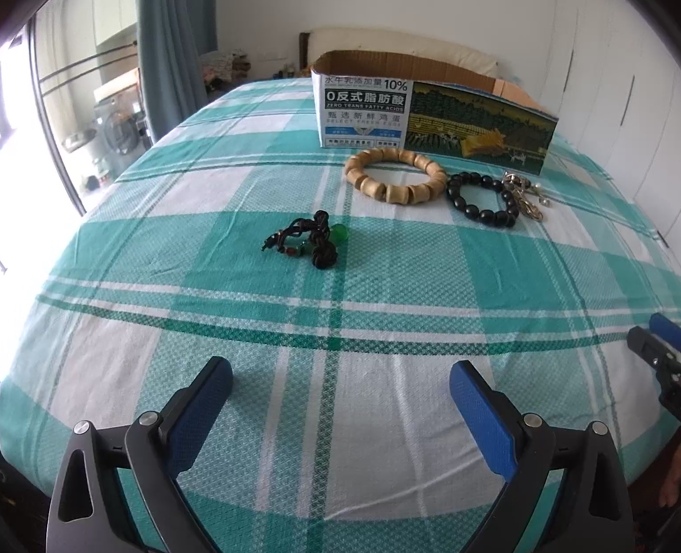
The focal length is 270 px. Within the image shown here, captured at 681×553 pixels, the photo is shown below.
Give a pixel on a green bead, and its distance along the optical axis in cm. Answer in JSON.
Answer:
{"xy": [340, 233], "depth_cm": 16.5}

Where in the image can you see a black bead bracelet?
(482, 198)

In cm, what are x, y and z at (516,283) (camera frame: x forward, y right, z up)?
(14.7, 11.1, -0.3)

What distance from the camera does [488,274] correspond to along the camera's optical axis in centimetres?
15.2

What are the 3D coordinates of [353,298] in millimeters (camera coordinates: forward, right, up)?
(138, 6, -11)

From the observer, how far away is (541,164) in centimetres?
24.5

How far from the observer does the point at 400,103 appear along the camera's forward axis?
0.710ft

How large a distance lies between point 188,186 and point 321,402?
217mm

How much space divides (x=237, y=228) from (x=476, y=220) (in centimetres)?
17.3

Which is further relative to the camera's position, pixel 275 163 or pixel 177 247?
pixel 275 163

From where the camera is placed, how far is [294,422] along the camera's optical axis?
0.319 feet

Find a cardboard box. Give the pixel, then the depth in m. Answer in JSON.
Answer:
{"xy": [434, 112], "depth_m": 0.220}

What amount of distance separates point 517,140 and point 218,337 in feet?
1.080

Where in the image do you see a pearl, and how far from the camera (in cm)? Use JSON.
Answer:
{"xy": [537, 186], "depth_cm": 22.7}

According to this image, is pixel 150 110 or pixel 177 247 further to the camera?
pixel 150 110

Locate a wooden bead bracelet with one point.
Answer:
(394, 176)

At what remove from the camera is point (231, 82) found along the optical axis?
1669mm

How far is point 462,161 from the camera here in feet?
0.840

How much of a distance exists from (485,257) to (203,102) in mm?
1992

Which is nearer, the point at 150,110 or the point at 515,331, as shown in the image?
the point at 515,331

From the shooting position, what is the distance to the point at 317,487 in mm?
80

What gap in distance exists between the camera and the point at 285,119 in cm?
32.7
